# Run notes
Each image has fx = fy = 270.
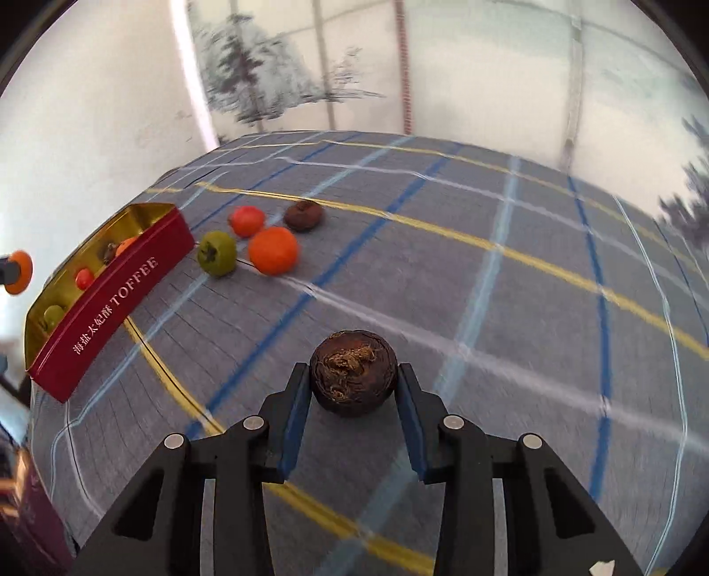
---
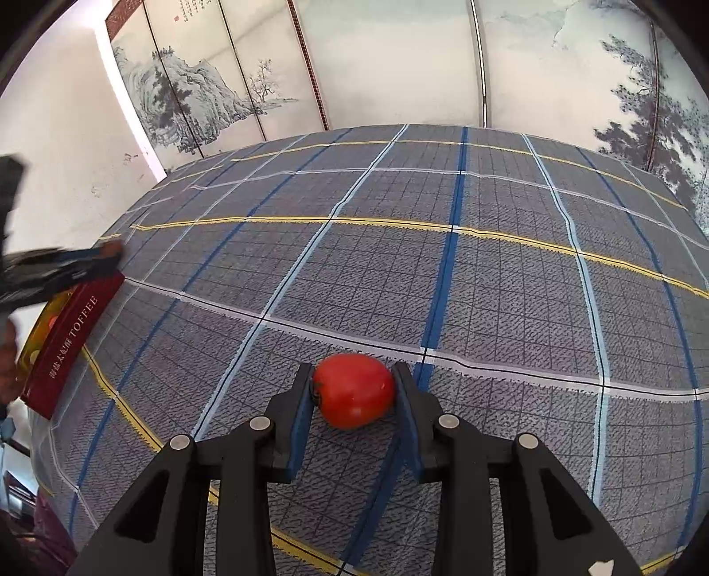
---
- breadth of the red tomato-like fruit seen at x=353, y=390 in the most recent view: 0.032 meters
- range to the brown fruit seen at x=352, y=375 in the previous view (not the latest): 0.103 meters
